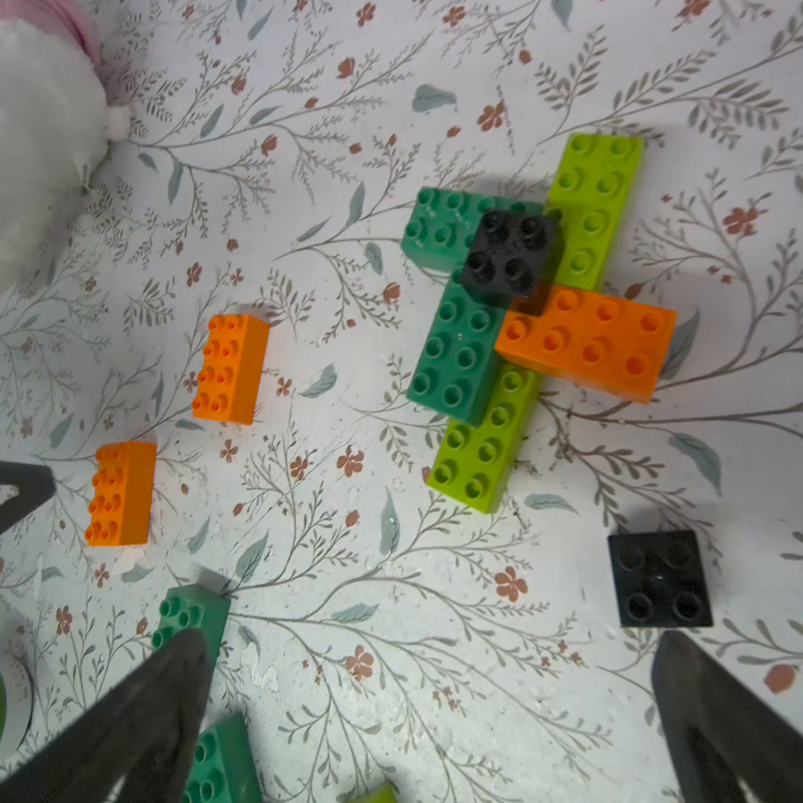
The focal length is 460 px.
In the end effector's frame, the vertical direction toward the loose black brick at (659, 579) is down.
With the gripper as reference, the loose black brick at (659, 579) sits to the right.
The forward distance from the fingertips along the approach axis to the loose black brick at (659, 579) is 6.5cm.
